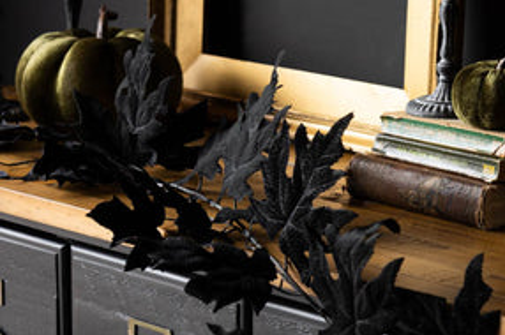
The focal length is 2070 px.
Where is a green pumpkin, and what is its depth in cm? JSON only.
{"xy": [83, 69], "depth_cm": 234.7}
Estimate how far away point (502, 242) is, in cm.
198.5
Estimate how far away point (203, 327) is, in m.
2.013
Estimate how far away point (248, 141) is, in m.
2.018
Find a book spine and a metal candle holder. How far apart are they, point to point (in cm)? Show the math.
Book spine: pixel (417, 189), depth ≈ 207.1 cm
Metal candle holder: pixel (447, 25), depth ≈ 219.4 cm
Offset across the image ≈ 17.6 cm
Depth offset = 219.4 - 207.1 = 12.3 cm
Straight-line distance = √(offset across the image² + depth offset²) = √(17.6² + 12.3²) = 21.5 cm
